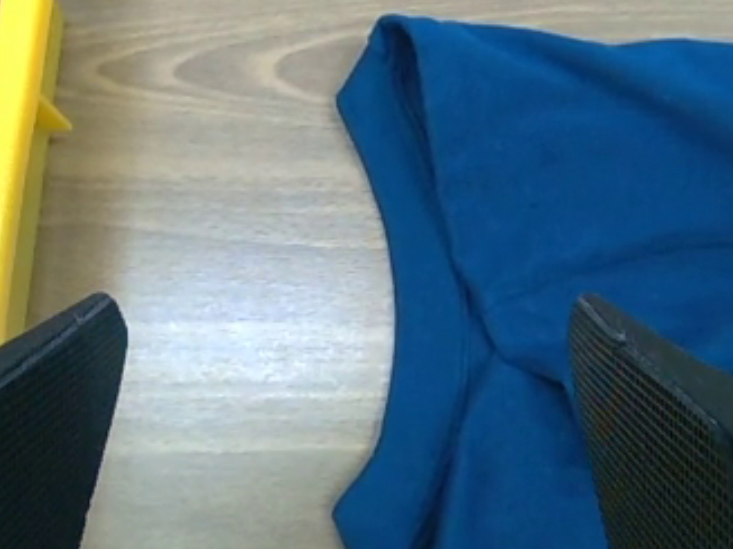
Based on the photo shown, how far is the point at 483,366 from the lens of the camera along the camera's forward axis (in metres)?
0.287

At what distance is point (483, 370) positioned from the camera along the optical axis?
287 millimetres

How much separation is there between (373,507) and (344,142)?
0.122 meters

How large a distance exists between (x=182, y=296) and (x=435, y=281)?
3.34 inches

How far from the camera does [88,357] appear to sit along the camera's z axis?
13.4 cm

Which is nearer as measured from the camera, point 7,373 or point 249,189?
point 7,373

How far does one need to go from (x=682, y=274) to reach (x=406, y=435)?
10.6cm

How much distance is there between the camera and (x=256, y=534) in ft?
0.936

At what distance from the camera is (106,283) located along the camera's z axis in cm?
29.7

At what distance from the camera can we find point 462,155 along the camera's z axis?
29.7 cm

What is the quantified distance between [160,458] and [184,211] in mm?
82

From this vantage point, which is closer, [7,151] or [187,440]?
[7,151]

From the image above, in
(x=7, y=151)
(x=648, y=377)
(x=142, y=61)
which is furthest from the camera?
(x=142, y=61)

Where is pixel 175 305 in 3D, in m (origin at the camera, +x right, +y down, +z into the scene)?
(-0.064, 0.010, 0.296)

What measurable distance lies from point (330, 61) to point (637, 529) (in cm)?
22.9

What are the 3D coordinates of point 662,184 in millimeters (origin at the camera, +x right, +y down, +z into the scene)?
(101, -31, 296)

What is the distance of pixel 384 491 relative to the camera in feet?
0.926

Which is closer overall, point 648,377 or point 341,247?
point 648,377

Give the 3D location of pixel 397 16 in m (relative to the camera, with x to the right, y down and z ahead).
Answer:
(0.010, -0.086, 0.286)

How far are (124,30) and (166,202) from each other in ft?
0.218

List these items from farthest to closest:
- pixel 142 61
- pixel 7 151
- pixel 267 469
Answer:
pixel 142 61, pixel 267 469, pixel 7 151

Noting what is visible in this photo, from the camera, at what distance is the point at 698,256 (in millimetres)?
294

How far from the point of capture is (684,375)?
0.104m
